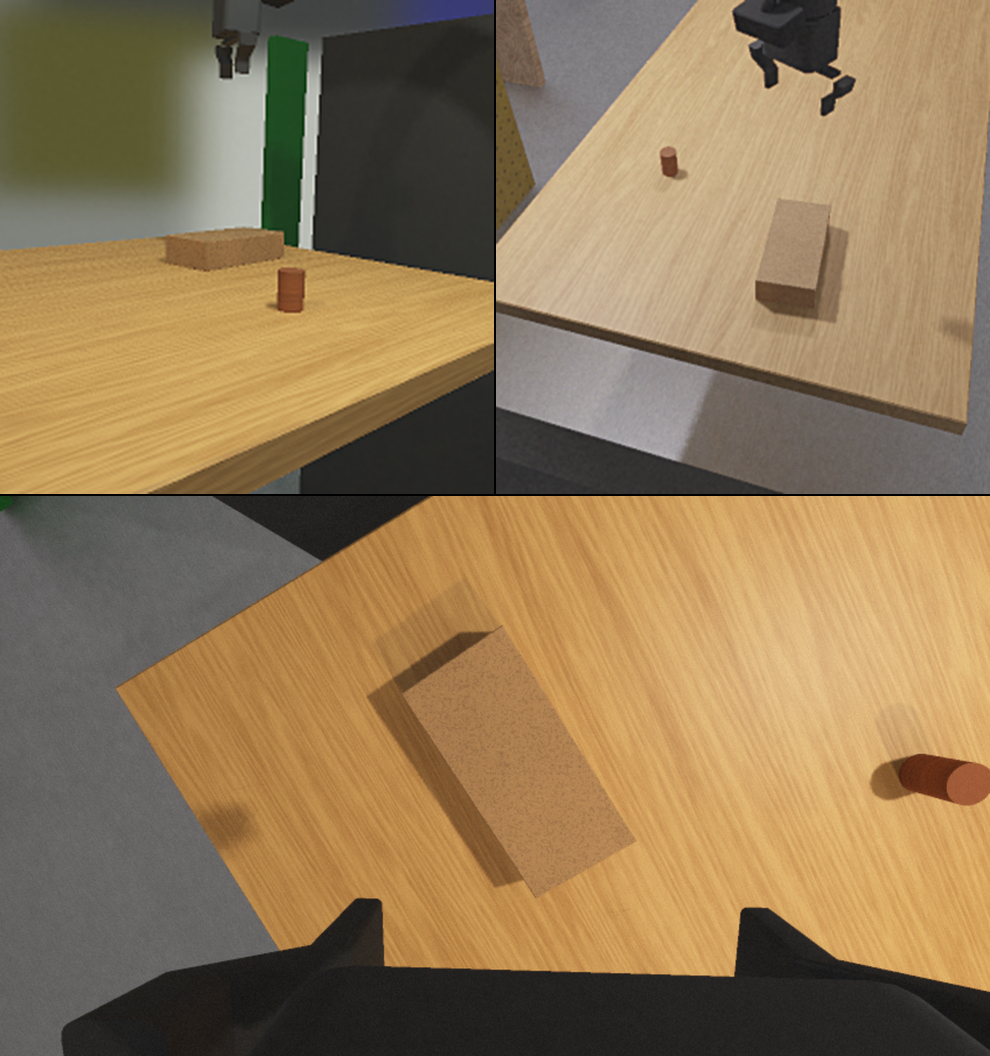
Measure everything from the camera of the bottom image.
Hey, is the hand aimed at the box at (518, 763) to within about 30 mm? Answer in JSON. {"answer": true}
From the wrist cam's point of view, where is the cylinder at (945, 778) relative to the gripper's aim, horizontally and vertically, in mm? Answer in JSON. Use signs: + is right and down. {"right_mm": 261, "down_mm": 0}
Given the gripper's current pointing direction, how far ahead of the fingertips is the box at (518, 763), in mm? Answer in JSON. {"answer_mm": 220}
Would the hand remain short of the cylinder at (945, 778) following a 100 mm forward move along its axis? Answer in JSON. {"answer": true}
